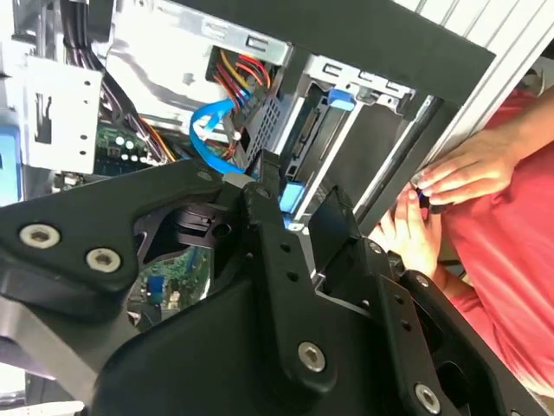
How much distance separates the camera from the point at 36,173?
0.731 feet

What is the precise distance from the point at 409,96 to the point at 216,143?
181 mm

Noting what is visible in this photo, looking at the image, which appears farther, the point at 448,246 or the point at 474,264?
the point at 448,246

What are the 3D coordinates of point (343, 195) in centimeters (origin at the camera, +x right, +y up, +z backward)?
(3.1, 0.5, -15.8)

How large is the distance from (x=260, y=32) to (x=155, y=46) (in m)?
0.19

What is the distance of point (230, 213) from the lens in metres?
0.12

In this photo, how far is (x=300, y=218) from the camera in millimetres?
294

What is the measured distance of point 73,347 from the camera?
60 millimetres

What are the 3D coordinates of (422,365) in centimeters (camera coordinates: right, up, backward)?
(3.3, -3.6, -7.6)

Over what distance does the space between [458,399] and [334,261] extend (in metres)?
0.06

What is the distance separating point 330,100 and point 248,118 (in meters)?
0.10

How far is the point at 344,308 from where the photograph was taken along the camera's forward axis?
91 mm

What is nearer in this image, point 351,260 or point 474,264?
point 351,260

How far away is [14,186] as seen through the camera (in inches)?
7.16

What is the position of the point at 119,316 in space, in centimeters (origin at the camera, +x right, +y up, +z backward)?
(-3.2, -2.3, -7.0)

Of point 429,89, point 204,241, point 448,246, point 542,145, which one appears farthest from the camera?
point 448,246

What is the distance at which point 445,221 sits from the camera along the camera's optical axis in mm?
767

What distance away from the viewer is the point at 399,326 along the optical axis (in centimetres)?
8.5

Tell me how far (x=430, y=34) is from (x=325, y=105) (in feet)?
0.23

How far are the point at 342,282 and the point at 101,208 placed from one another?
0.08 meters

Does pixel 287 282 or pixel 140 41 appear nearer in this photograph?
pixel 287 282

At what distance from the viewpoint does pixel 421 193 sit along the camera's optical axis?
0.53 metres

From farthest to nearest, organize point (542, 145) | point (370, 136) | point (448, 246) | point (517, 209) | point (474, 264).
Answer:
point (448, 246)
point (474, 264)
point (517, 209)
point (542, 145)
point (370, 136)
